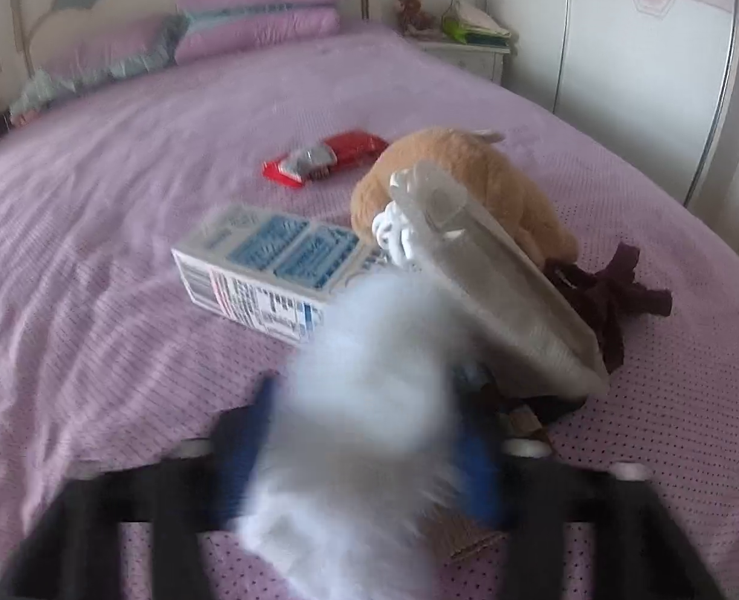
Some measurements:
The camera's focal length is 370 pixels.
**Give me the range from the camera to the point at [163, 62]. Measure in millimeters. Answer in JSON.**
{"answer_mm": 977}

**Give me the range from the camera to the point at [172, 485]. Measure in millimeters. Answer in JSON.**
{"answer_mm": 62}

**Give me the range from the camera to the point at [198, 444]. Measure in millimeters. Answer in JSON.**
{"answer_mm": 78}

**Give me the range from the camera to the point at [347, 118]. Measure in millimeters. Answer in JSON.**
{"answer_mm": 389}

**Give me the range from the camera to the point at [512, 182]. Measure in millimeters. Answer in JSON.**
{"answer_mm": 130}

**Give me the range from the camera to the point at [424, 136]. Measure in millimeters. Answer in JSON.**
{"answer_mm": 131}

